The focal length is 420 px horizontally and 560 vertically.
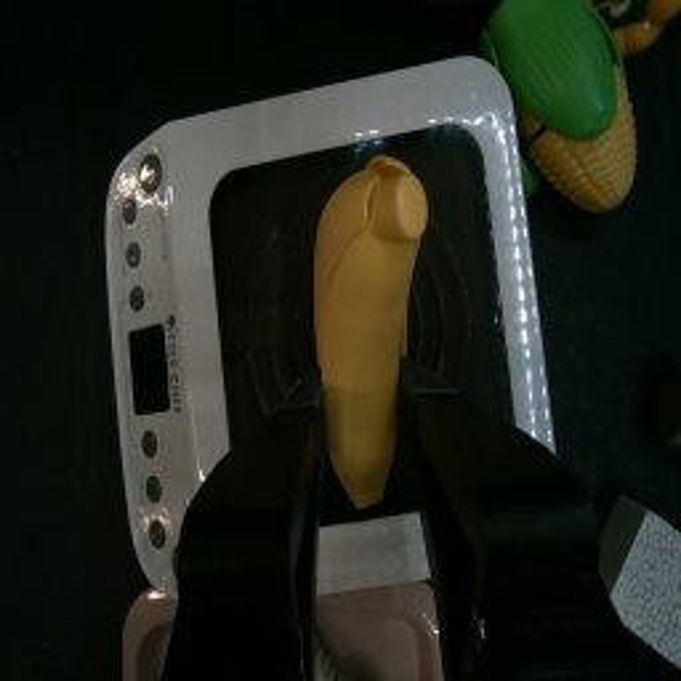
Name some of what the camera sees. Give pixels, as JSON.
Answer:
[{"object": "banana", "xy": [365, 309]}]

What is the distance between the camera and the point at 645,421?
174 millimetres

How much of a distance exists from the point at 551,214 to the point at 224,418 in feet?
0.513

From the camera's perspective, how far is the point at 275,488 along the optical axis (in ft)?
0.264

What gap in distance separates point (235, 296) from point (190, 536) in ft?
0.376

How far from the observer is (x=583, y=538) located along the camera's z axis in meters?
0.072

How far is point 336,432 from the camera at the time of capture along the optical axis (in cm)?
13.2

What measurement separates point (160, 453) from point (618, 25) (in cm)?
23.4

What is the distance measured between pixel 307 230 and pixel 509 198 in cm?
8.2

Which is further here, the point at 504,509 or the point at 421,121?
the point at 421,121

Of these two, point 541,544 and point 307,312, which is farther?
point 307,312

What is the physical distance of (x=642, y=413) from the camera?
175 millimetres

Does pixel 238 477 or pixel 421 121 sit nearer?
pixel 238 477

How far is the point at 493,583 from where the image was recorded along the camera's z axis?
0.237 ft

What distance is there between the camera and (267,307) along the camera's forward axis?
17.7 cm

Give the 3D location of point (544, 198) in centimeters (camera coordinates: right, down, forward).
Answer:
(8.9, -4.6, 18.3)

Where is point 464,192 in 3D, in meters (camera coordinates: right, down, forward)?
(0.049, -0.044, 0.167)

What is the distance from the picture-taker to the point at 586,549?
0.072 metres
